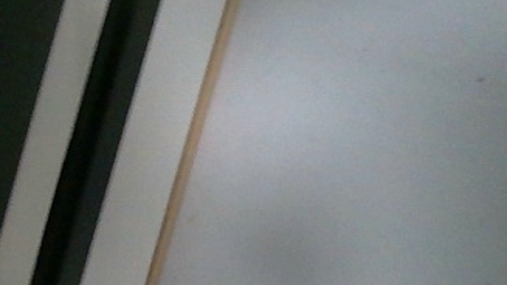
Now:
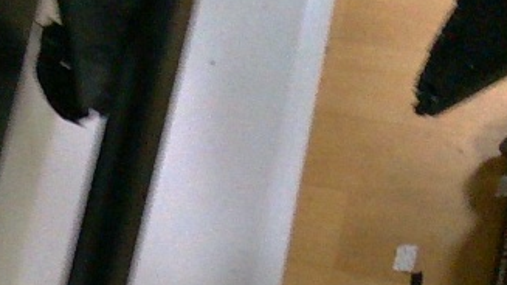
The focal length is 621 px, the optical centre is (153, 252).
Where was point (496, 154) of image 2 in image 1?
out of view
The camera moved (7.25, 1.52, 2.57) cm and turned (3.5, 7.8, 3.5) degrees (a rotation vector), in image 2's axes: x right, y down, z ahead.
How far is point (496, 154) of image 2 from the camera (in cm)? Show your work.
Same point in image 1: out of view, so can't triangulate
Depth by eye ≈ 91.9 cm
